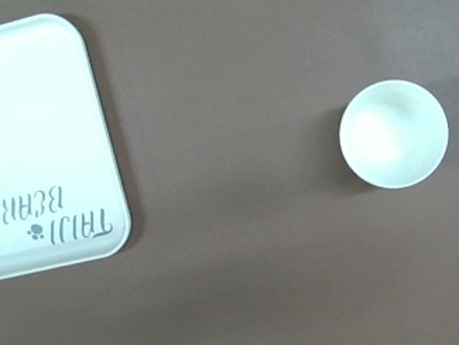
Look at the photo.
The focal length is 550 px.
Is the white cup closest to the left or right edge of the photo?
Right.

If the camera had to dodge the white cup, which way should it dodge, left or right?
Left.

